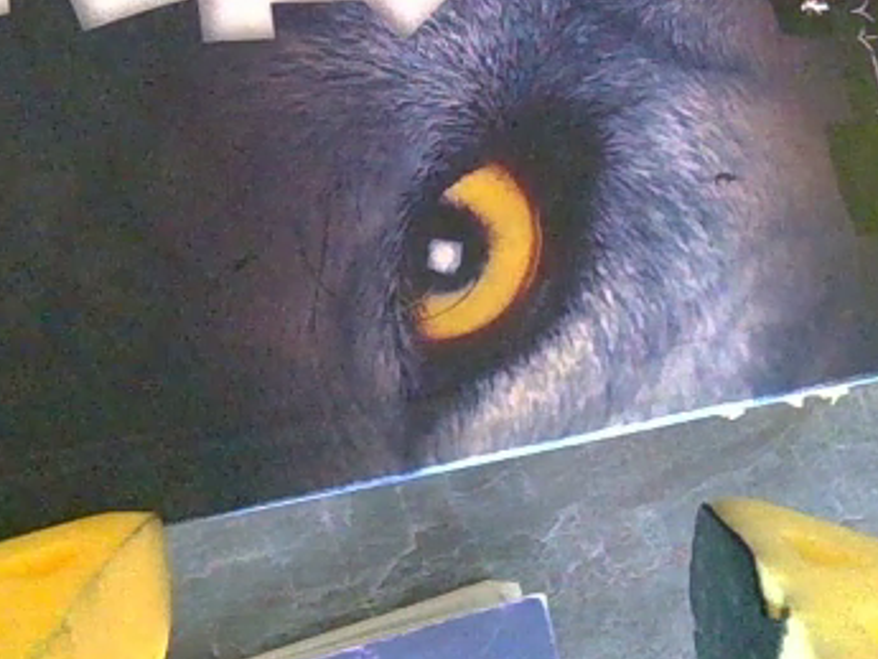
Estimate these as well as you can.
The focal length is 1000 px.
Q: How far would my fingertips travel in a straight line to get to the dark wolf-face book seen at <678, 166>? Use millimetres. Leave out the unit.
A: 55
